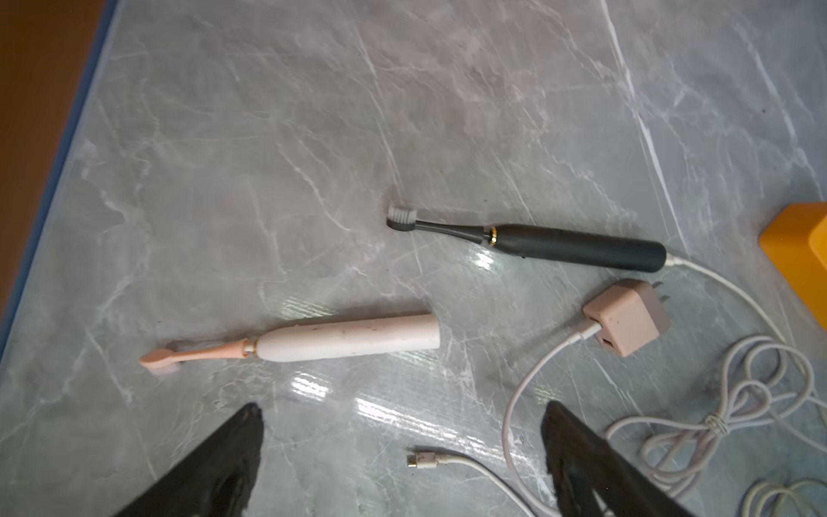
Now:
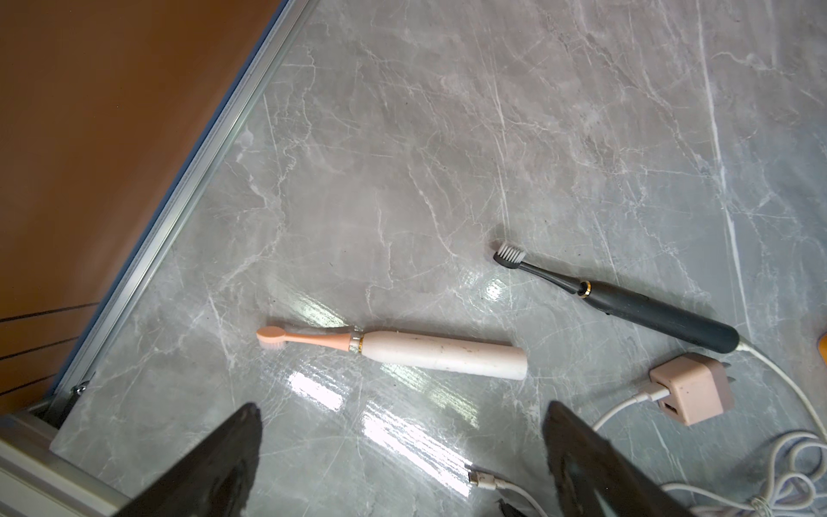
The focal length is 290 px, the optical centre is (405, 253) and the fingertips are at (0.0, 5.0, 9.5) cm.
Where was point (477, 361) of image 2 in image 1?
[384, 338]
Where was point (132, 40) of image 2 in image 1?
out of view
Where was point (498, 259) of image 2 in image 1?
[391, 224]
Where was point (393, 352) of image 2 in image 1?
[293, 348]
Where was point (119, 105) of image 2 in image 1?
out of view
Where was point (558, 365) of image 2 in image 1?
[483, 323]
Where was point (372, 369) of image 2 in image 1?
[283, 371]
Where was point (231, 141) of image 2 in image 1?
[72, 157]
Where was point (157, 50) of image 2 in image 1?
out of view
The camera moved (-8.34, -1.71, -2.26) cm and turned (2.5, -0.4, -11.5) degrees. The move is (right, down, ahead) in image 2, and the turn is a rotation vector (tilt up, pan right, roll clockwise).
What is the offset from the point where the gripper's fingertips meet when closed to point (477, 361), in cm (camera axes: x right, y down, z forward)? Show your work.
Same point in image 1: (384, 338)
Lens distortion: small
Without the rotation = (384, 338) rotated by (-2.5, 0.4, 11.5) degrees = (368, 346)
Disparity in x = 368 - 477 = -109 px
Pixels from centre = 368 - 405 = -37 px
Depth = (focal length × move right - pixels from centre × move ahead) / disparity = (290 × (-8.34) - (-37) × (-2.26)) / (-109) = (-2418.6 - 83.62) / (-109) = -2502.22 / (-109) = 23.0 cm
Right of the camera ≈ 5.7 cm
Down from the camera ≈ 8.0 cm
From the fingertips = (right, down, depth) - fingertips = (5.7, 8.0, 23.0) - (0.0, 5.0, 9.5) = (5.7, 3.0, 13.5) cm
Between the fingers? no
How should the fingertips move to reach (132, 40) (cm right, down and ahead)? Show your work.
Same point in image 1: out of view, so can't triangulate
Depth by eye ≈ 18.0 cm
Right of the camera ≈ -17.0 cm
Down from the camera ≈ -12.5 cm
From the fingertips = (right, down, depth) - fingertips = (-17.0, -12.5, 18.0) - (0.0, 5.0, 9.5) = (-17.0, -17.5, 8.5) cm
Between the fingers? no
